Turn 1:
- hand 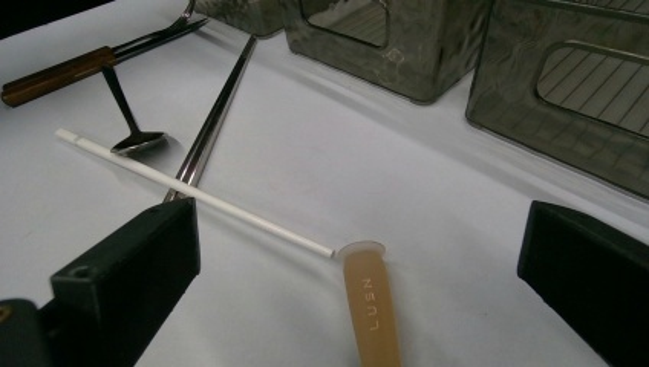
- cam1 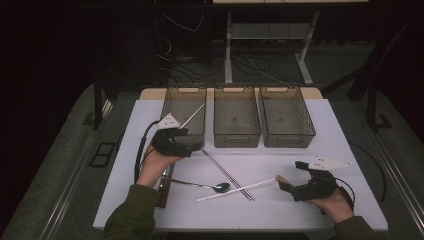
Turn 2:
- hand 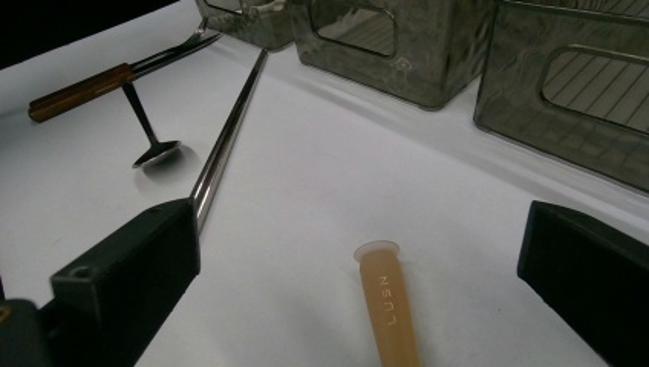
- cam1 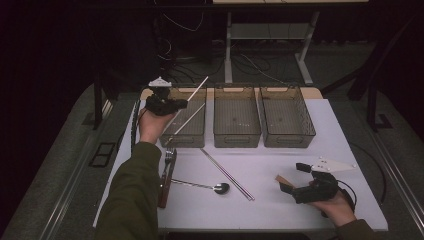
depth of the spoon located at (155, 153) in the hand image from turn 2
The camera is 23.5 centimetres from the spoon located at (155, 153) in the hand image from turn 2.
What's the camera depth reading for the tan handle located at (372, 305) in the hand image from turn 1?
The camera is 12.6 centimetres from the tan handle located at (372, 305) in the hand image from turn 1.
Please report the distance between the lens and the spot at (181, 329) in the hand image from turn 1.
The spot at (181, 329) in the hand image from turn 1 sits about 14.5 centimetres away.
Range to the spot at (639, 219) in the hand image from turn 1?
The camera is 14.9 centimetres from the spot at (639, 219) in the hand image from turn 1.
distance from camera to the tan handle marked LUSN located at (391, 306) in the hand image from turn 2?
Around 13.0 centimetres.
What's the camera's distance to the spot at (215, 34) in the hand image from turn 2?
The depth is 38.7 centimetres.
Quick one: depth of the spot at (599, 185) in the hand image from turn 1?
Approximately 16.4 centimetres.
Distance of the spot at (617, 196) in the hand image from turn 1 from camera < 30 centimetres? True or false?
true
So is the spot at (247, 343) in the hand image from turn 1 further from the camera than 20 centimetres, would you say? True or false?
false
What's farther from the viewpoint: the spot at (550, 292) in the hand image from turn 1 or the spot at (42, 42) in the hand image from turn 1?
The spot at (42, 42) in the hand image from turn 1 is further.
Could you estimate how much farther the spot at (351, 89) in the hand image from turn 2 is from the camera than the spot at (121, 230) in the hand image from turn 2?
Something like 18.9 centimetres.
